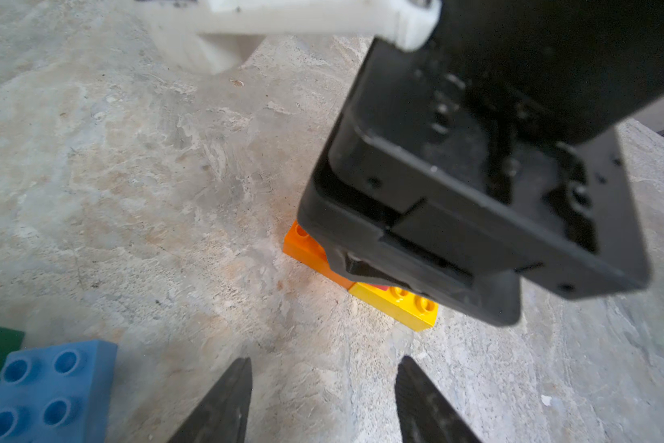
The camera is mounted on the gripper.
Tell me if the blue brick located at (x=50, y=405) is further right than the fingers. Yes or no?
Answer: No
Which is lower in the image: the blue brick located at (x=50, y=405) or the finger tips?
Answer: The blue brick located at (x=50, y=405)
